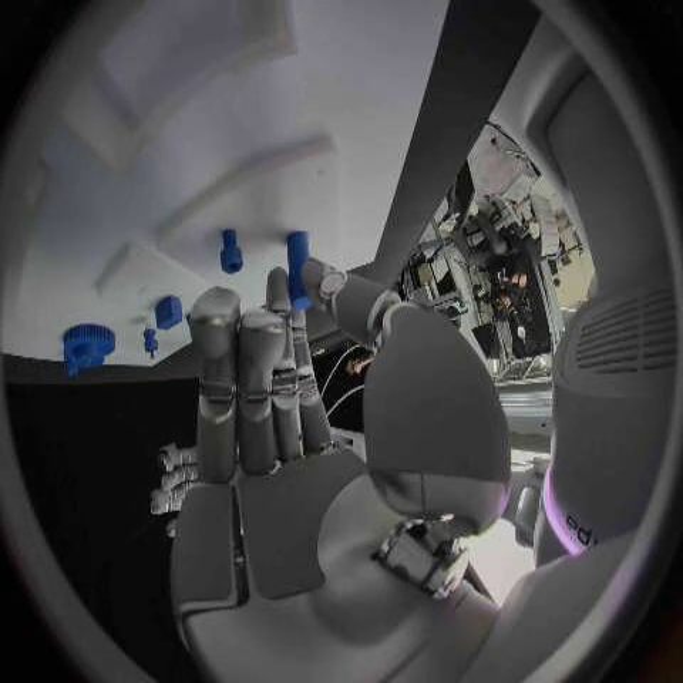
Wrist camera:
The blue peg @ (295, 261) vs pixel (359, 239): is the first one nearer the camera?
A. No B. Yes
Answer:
B. Yes
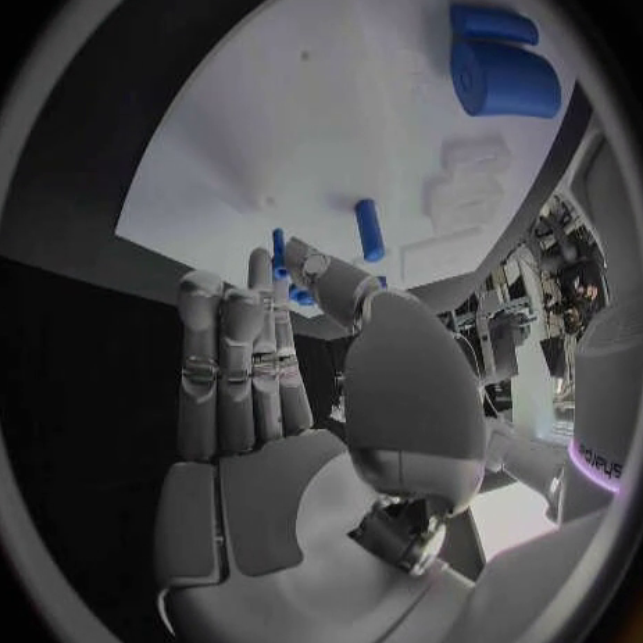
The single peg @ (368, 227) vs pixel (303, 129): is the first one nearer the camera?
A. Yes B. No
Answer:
B. No
